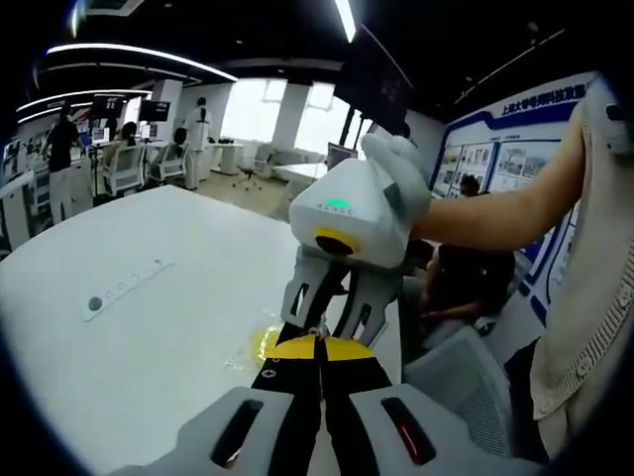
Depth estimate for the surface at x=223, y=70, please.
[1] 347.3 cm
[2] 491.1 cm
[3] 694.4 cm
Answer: 1
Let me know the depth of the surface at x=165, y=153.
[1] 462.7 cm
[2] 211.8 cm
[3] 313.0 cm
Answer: 2
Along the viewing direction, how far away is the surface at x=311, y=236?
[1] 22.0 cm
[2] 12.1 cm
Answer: 2
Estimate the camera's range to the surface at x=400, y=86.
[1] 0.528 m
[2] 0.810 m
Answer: 2
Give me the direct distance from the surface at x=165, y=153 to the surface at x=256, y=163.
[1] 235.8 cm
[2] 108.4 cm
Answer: 1
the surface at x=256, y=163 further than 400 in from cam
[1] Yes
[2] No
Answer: 2
